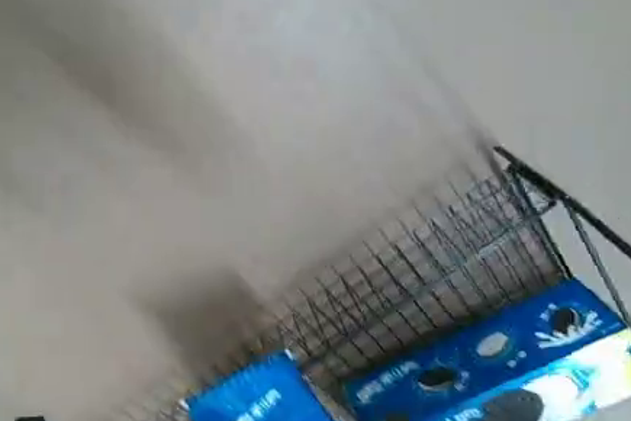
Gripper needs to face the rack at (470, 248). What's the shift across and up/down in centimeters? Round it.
15 centimeters to the right, 1 centimeter up
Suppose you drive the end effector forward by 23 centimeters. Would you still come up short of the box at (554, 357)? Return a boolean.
false
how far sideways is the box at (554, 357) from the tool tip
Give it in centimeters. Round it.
19 centimeters to the right
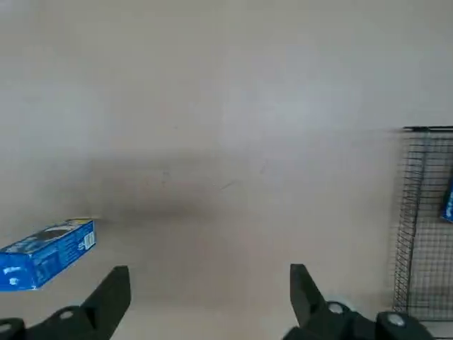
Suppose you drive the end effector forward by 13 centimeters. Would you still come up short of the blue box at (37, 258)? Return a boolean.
true
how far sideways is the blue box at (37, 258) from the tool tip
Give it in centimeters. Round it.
27 centimeters to the left
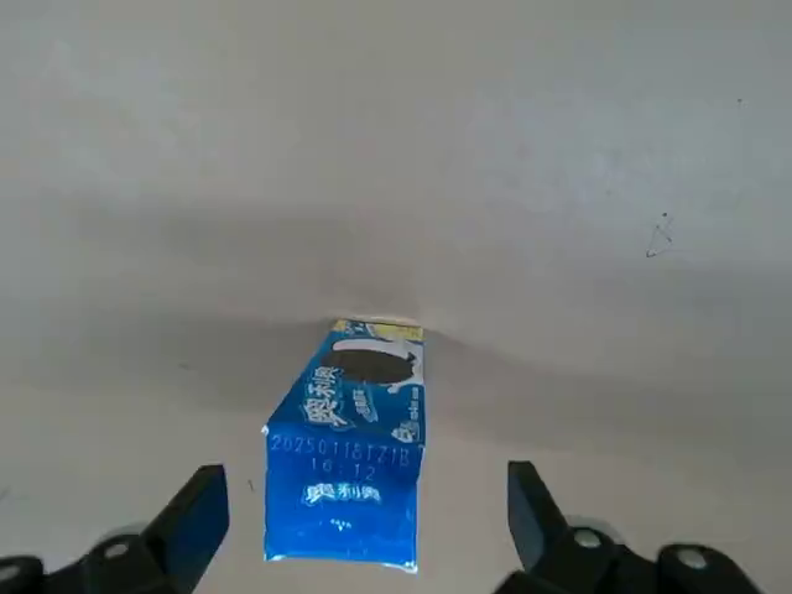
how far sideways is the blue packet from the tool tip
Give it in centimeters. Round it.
1 centimeter to the left
